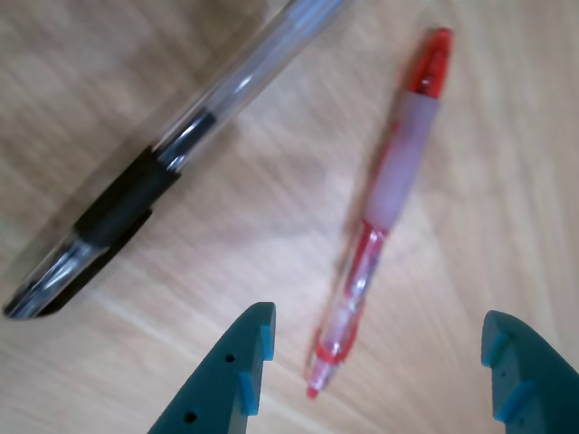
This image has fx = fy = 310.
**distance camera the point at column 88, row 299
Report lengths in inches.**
6.7 in

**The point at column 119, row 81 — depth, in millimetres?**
124 mm

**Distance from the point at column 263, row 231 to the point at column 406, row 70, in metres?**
0.097 m

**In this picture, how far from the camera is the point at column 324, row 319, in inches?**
7.9 in

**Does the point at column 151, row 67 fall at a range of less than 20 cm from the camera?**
Yes

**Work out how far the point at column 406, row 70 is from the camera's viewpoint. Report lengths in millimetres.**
137 mm

